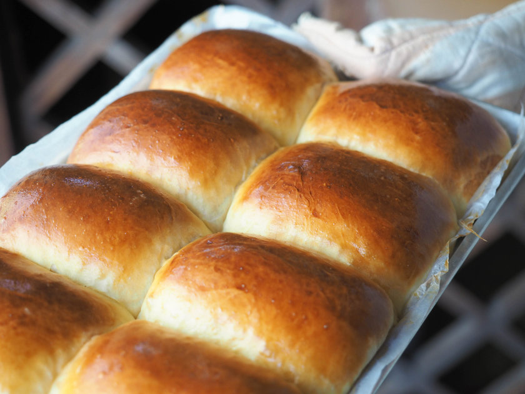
> At what distance from the camera does the bread roll seen at (349, 212) appear, in inches?
13.7
> Give me a length estimate for the bread roll seen at (349, 212). I need it in inches.
3.7
